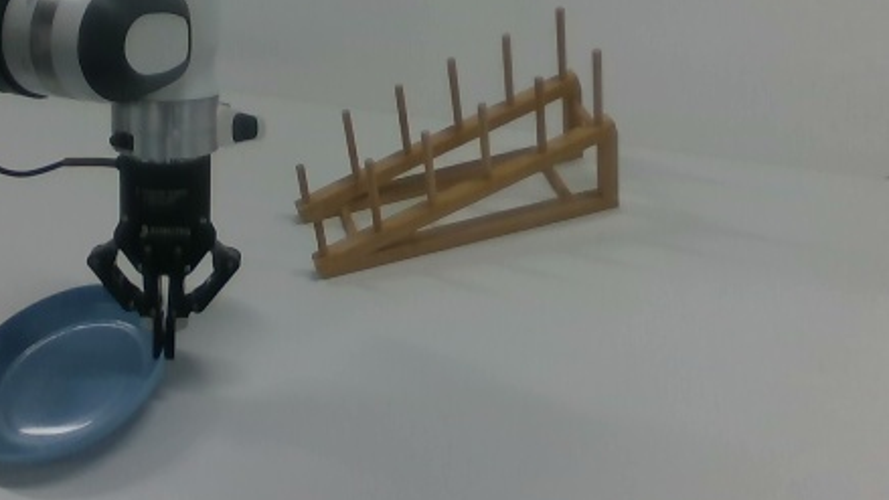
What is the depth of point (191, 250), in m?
1.020
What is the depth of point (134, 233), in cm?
101.6
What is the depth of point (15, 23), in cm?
88.5
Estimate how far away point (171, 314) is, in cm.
103.1
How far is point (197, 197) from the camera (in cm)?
99.8
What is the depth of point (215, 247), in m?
1.027
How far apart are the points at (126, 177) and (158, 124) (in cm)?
5.8
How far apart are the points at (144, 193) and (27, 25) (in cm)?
17.3
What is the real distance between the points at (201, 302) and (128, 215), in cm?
9.9
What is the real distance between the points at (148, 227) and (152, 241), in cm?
1.2
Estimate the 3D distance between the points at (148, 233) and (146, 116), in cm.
11.0
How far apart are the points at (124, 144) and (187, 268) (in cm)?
12.1
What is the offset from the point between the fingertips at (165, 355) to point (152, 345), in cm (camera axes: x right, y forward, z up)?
-0.9, -1.0, 1.0
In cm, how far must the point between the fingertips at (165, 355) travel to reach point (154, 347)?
1.8
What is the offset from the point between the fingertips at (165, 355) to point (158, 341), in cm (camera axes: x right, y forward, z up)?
-0.3, -1.5, 1.4
